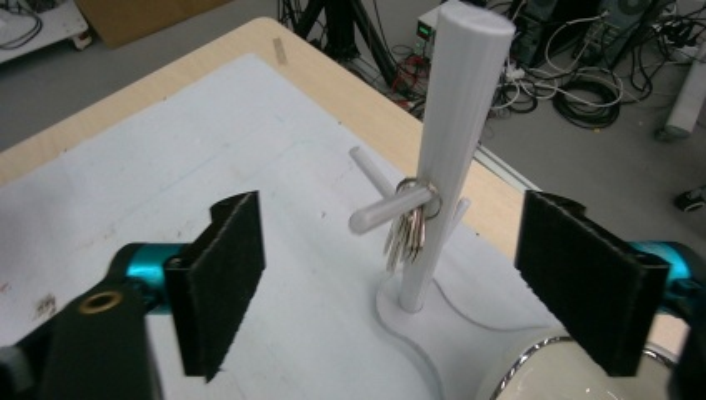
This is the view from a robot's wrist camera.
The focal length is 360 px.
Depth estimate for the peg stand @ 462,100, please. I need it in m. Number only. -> 0.105
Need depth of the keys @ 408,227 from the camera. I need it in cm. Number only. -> 15.4
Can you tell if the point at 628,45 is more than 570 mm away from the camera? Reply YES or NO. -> YES
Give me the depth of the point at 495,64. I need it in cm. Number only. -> 9.5
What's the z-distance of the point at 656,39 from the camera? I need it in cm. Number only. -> 142.2
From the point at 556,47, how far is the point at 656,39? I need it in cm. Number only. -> 40.9
